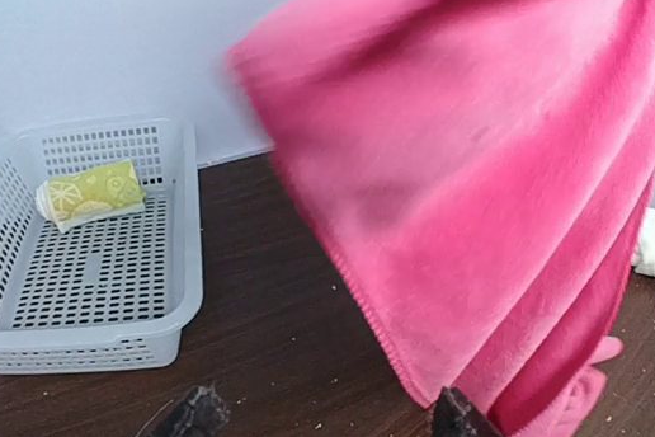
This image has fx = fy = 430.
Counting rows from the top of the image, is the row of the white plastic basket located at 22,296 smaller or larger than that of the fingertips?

The row number is smaller for the white plastic basket located at 22,296.

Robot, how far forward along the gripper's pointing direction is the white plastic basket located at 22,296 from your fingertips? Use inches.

The approach-axis offset between the TCP and the white plastic basket located at 22,296 is 9.1 in.

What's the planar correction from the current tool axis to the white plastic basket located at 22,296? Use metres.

To center the white plastic basket located at 22,296 on the tool axis, the gripper moves 0.326 m to the left and 0.175 m down.

